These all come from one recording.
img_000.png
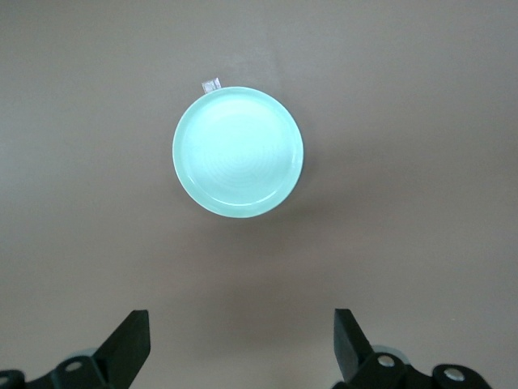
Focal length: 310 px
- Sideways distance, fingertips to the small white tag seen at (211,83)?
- Left 59 millimeters
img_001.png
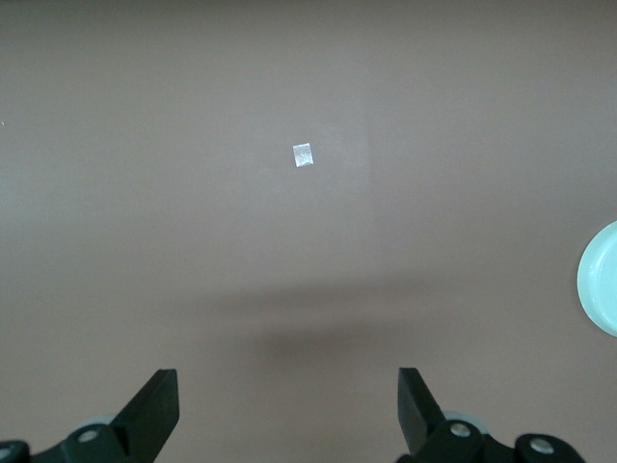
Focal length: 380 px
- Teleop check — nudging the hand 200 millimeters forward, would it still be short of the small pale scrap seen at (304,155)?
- Yes
